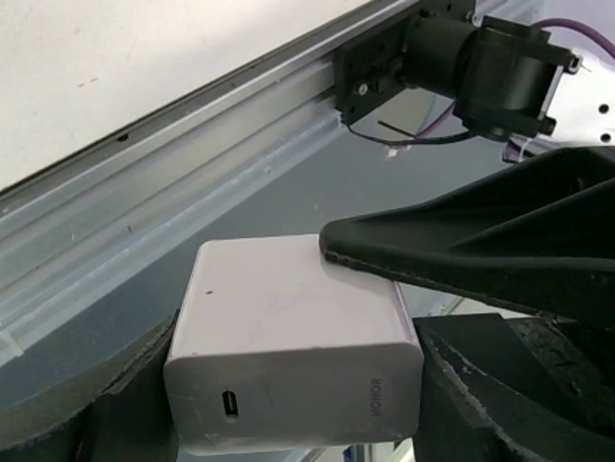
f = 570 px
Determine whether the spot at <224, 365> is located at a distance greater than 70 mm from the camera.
yes
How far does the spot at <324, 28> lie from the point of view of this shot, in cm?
about 44 cm
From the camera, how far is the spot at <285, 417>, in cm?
about 12 cm
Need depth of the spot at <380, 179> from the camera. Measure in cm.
about 59 cm
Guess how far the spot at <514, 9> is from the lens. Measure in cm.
about 65 cm
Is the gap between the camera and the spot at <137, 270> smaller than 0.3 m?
no
